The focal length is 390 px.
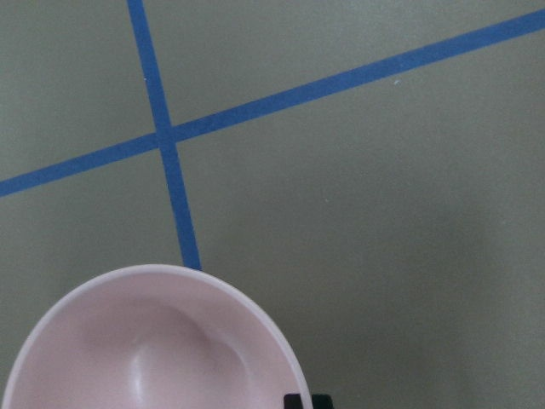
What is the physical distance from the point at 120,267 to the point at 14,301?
0.074m

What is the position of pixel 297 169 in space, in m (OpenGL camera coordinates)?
(0.014, 0.018, -0.214)

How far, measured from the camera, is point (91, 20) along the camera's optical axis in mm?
249

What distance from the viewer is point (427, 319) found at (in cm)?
19.5

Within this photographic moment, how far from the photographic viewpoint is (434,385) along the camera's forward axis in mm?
192

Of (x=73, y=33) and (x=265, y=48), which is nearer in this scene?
(x=265, y=48)

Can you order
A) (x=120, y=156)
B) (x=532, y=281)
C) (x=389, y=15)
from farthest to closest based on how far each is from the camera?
(x=120, y=156) > (x=389, y=15) > (x=532, y=281)

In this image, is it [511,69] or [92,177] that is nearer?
[511,69]

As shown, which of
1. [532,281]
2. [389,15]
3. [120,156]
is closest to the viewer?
[532,281]

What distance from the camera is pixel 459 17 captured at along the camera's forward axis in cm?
20.6

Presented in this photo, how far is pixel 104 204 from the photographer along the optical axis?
0.235 meters

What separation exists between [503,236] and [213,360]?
0.158 metres

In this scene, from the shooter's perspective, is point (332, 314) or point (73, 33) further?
point (73, 33)

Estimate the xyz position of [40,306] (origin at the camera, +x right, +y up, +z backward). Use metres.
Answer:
(-0.140, -0.062, -0.237)

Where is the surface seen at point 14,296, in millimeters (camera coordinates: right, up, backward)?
(-159, -57, -241)

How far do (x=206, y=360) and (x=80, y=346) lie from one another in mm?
60

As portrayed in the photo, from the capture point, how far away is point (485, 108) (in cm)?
19.9

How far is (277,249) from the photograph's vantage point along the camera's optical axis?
21.3 cm

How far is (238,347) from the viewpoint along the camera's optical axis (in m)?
0.197

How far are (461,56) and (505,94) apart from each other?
0.029 meters

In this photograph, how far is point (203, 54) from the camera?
23.2 centimetres

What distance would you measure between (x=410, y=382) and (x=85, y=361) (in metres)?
0.157

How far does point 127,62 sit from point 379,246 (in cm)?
18.5
